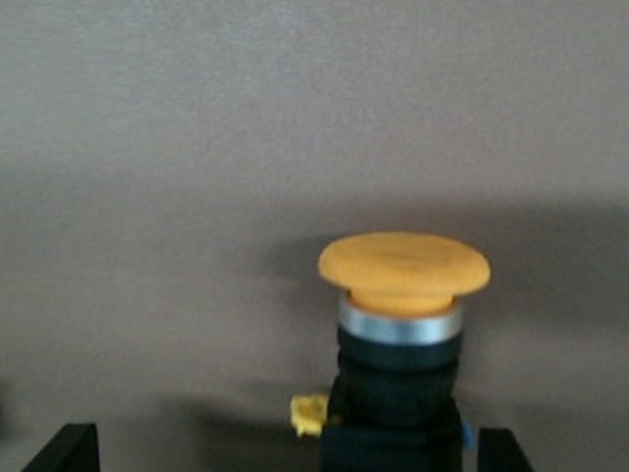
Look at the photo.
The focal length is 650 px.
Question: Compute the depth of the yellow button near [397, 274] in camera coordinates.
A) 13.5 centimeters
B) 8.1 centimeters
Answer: A

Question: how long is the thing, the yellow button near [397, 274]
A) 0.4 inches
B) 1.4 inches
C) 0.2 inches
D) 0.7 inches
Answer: B

